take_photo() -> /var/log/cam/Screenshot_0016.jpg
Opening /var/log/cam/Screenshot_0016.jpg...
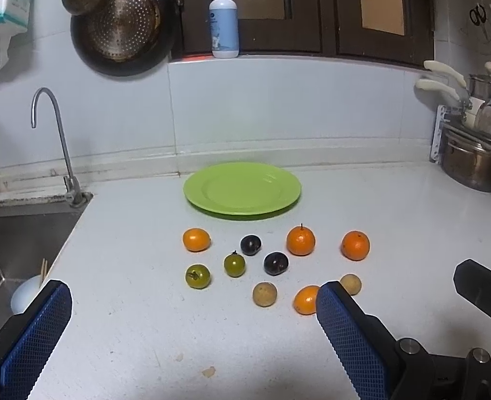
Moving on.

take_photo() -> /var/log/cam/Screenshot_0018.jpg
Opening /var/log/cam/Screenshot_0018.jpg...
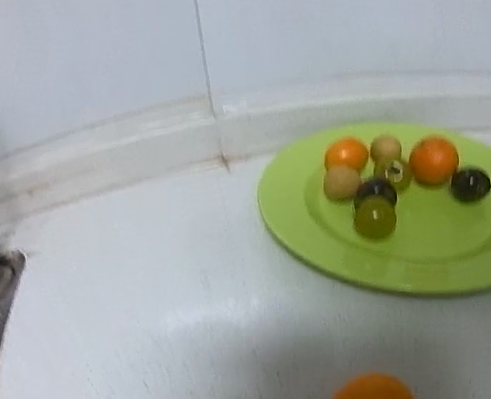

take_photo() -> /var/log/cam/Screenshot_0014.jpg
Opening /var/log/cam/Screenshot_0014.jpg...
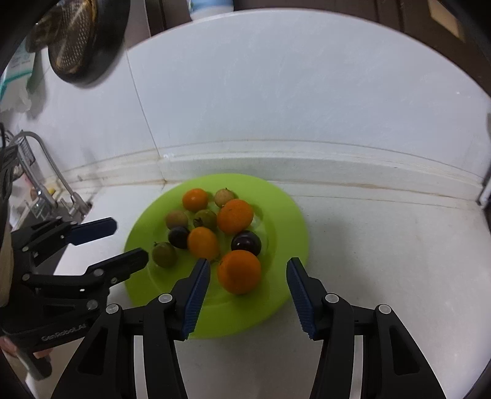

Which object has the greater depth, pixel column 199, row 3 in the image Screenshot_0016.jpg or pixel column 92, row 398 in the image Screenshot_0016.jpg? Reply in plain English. Pixel column 199, row 3 in the image Screenshot_0016.jpg sits farther back.
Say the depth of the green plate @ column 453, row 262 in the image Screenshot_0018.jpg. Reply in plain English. About 25.3 centimetres.
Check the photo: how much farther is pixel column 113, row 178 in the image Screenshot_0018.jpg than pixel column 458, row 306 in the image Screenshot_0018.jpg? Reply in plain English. My estimate is 17.1 centimetres.
